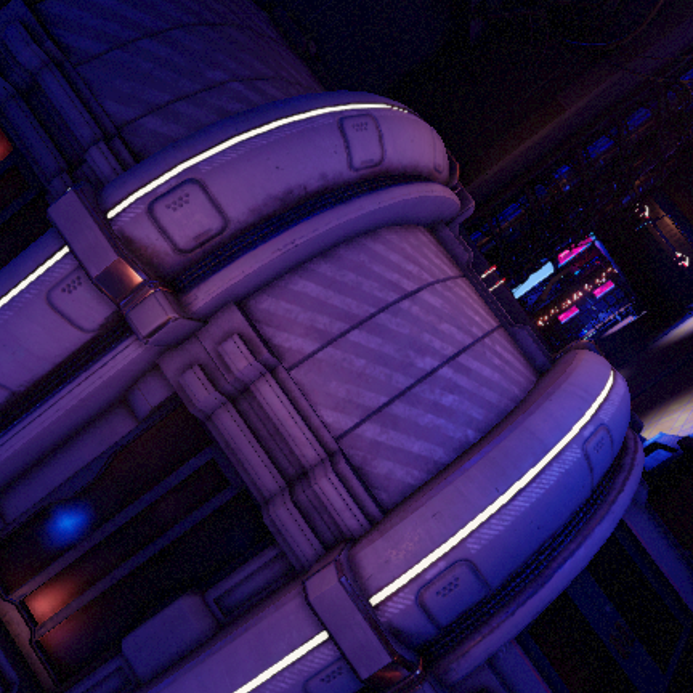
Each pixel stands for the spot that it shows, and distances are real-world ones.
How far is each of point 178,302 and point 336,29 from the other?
8160mm

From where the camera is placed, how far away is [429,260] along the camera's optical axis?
739 centimetres

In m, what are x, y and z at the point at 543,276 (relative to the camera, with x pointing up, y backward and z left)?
(6.55, -47.31, -18.75)

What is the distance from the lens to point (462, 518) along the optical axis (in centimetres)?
489

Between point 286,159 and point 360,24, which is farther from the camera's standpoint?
point 360,24

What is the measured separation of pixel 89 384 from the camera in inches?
232

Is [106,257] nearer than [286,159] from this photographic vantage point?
Yes

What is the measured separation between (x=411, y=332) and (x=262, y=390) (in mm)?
1952

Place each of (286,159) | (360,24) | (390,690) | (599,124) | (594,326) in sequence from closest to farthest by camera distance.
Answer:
(390,690)
(286,159)
(360,24)
(599,124)
(594,326)

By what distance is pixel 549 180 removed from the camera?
55.1ft

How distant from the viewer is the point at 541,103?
13.2m

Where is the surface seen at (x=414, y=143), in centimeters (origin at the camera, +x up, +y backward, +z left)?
(278, -710, -97)

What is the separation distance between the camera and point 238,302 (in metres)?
6.25

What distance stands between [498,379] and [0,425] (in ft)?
19.7

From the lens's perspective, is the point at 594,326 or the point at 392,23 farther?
the point at 594,326

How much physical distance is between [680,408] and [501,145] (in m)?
10.9

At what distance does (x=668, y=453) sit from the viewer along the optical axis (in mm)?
13519

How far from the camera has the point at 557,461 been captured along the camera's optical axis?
5.23 m

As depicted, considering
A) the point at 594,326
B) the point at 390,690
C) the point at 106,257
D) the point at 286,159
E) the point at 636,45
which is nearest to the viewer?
the point at 390,690

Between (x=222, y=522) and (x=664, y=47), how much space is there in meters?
16.1

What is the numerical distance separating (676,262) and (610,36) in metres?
23.2

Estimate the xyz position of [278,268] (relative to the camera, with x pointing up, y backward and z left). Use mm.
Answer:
(891, -6088, 758)

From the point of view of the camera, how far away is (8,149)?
24.2 feet
